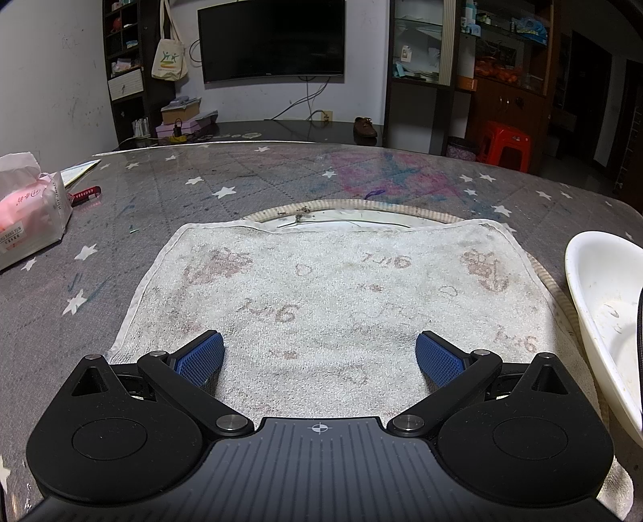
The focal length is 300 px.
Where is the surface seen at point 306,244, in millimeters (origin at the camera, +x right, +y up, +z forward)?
(-10, 14, 223)

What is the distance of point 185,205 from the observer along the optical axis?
27.1cm

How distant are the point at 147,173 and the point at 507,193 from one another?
46.8 cm

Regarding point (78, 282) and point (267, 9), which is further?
point (267, 9)

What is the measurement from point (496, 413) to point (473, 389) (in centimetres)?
1.7

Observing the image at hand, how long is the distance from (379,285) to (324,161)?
218 mm

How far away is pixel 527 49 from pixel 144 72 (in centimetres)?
290.3

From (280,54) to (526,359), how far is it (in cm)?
215.6

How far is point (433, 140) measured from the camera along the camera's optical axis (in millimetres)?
1823

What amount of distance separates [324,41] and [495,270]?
2.024 m

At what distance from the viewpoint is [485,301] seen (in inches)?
6.97

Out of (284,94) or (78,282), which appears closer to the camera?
(78,282)

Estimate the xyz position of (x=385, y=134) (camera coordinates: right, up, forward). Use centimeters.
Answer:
(40.0, 77.7, 167.3)

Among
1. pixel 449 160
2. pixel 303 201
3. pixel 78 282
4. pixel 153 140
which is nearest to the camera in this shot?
pixel 78 282

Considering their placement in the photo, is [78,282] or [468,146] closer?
[78,282]

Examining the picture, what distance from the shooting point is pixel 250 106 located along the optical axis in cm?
197.3

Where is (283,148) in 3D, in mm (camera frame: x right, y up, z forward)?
(-49, 159, 395)

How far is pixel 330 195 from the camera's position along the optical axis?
0.284m

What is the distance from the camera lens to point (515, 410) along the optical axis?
5.3 centimetres

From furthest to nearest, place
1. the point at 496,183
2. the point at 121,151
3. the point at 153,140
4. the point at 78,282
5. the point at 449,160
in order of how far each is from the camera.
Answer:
the point at 153,140
the point at 121,151
the point at 449,160
the point at 496,183
the point at 78,282

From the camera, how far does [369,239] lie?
229 mm

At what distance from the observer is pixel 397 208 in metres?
0.266

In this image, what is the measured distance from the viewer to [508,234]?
0.225 m
